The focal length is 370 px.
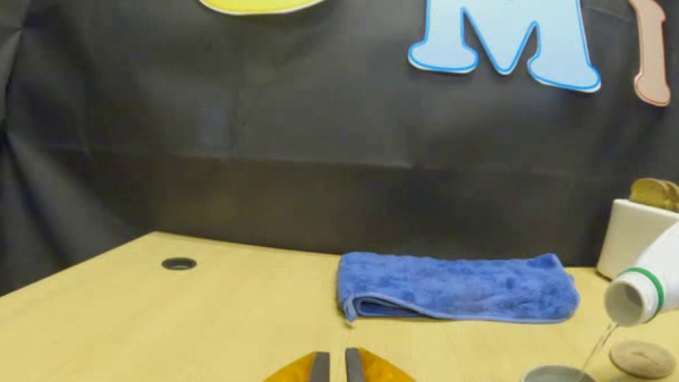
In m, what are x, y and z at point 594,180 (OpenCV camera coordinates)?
(0.537, -0.027, 0.635)

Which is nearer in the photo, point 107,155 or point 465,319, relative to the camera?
point 465,319

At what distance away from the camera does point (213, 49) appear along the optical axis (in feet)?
2.037

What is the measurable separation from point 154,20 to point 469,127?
661mm

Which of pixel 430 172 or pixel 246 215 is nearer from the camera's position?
pixel 430 172

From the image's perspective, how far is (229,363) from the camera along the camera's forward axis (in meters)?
0.315

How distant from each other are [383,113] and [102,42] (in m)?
0.610

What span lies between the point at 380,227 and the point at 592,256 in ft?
1.645

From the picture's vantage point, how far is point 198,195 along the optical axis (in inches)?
27.65

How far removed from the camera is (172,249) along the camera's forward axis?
651mm

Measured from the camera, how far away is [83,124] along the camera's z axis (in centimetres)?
62.6

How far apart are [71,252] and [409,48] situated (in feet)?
2.895

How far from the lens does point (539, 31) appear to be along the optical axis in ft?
1.924

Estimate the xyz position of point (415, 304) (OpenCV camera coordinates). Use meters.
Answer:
(0.100, 0.169, 0.455)

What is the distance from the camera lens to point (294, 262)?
65.3cm

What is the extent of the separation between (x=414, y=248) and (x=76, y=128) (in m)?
0.765

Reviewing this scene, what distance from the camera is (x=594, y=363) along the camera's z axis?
0.302m

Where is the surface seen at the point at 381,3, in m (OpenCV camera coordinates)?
(0.080, -0.408, 0.616)

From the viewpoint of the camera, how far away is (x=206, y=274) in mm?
549

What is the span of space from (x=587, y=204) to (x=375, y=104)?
505 millimetres
